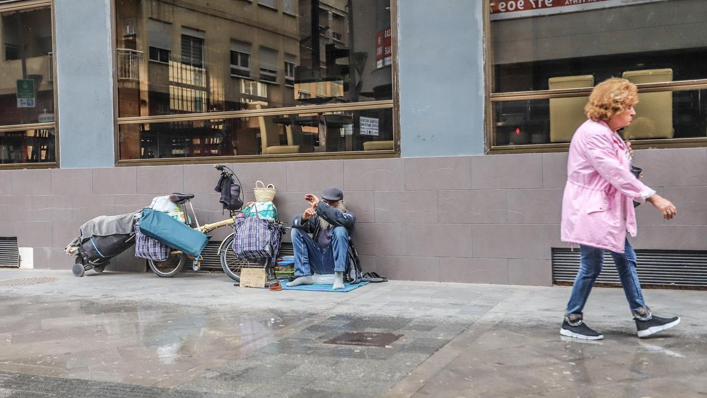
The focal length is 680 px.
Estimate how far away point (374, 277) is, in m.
8.10
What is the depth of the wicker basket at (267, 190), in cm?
850.0
